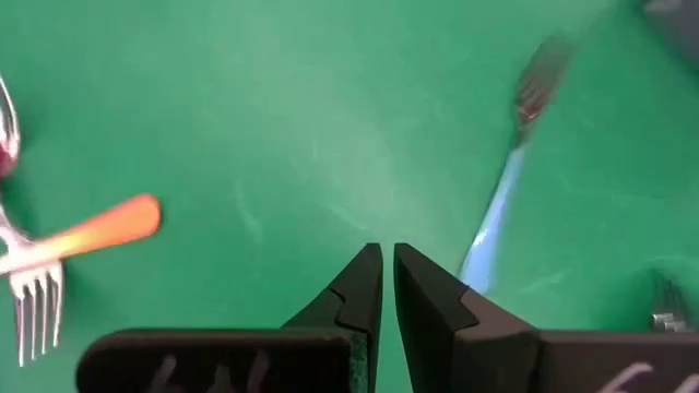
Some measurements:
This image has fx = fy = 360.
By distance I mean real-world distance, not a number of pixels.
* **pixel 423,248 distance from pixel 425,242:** 0.4 cm.
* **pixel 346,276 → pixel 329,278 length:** 12.7 cm.
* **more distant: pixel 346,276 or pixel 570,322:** Pixel 570,322.
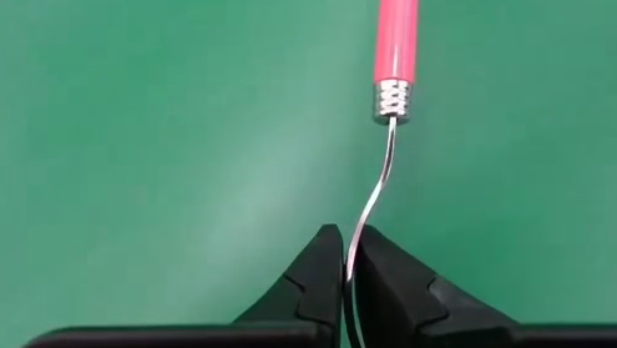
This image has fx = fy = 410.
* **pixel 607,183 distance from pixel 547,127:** 2.8 cm.
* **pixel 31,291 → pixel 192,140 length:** 8.3 cm.
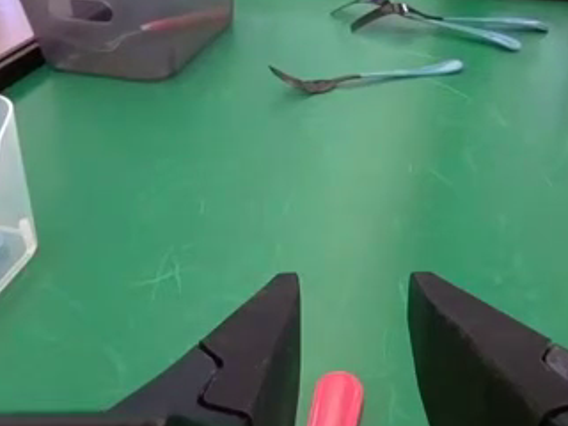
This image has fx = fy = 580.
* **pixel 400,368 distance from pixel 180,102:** 29.1 cm.
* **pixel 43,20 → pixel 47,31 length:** 1.0 cm.
